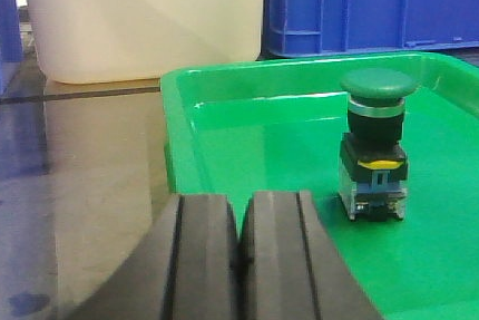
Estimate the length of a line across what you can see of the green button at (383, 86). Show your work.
True size ≈ 3.8 cm
Opposite edges: (341, 86), (418, 86)
Apparent size = 418 - 341 = 77 px
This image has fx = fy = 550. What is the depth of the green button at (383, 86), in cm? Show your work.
Depth = focal length · true size / apparent size = 550 · 3.8 / 77 = 27.1 cm
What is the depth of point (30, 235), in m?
0.292
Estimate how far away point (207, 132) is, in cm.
41.4
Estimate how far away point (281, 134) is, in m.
0.409
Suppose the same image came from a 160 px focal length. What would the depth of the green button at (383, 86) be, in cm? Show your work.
Depth = focal length · true size / apparent size = 160 · 3.8 / 77 = 7.9 cm
